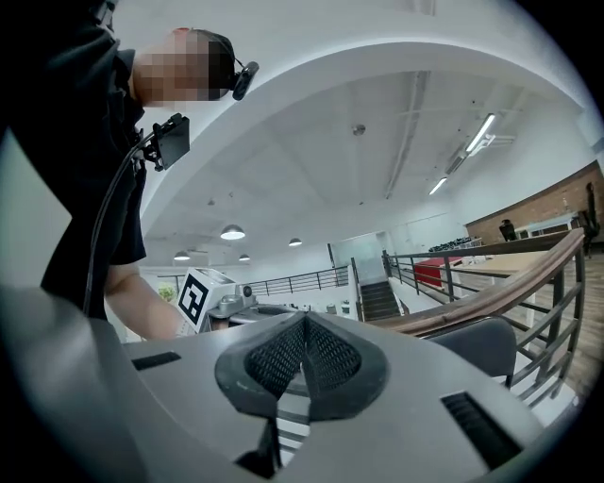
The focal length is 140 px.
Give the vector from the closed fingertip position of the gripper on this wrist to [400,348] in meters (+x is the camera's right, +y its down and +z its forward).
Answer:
(0.080, 0.027, -0.026)

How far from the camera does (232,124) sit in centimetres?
71.7

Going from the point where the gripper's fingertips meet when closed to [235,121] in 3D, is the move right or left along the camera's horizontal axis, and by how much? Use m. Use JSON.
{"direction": "left", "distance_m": 0.429}

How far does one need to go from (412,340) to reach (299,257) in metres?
6.818

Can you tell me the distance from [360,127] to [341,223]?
177.80 inches

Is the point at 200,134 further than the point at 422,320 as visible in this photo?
Yes

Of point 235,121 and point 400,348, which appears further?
point 235,121

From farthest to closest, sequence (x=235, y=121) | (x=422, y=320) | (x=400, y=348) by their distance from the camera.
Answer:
(x=235, y=121) → (x=422, y=320) → (x=400, y=348)

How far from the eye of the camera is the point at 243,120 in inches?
27.91

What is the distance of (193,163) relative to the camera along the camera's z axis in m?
0.908

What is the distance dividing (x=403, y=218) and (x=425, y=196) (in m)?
1.405

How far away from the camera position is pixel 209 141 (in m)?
0.776

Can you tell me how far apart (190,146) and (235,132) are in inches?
14.13

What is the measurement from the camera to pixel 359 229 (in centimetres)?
577.8

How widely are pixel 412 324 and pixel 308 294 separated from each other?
646.4 centimetres

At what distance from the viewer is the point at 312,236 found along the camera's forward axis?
6.310m

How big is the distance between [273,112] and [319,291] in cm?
634.8

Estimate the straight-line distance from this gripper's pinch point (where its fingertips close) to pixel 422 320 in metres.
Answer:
0.345

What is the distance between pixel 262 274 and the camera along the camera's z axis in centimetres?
721.0

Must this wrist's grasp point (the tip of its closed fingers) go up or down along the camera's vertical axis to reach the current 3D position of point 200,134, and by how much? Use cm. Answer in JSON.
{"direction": "up", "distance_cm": 77.7}

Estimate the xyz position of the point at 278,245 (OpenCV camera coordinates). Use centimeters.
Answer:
(-120.5, 18.3, 672.9)

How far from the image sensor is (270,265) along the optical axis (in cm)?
720.1

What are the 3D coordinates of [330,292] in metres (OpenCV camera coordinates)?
(1.160, 2.238, 6.027)

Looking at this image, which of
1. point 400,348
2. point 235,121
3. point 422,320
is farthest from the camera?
point 235,121

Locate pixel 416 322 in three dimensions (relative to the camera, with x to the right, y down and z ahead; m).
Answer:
(0.262, 0.188, 0.258)

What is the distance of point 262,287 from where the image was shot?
714.2 centimetres
